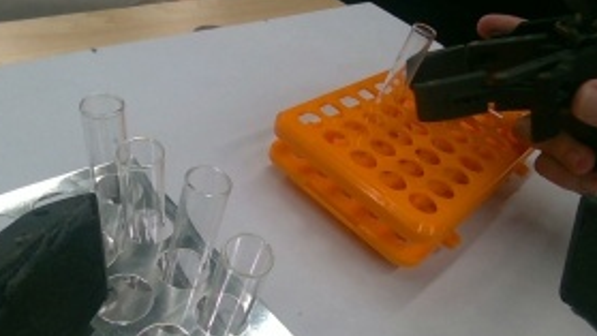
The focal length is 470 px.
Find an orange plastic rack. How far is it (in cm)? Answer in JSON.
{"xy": [399, 174], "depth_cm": 28.0}
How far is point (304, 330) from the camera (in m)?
0.244
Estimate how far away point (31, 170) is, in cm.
27.7
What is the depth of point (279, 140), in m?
0.313
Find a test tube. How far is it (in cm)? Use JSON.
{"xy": [103, 120], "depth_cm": 15.9}
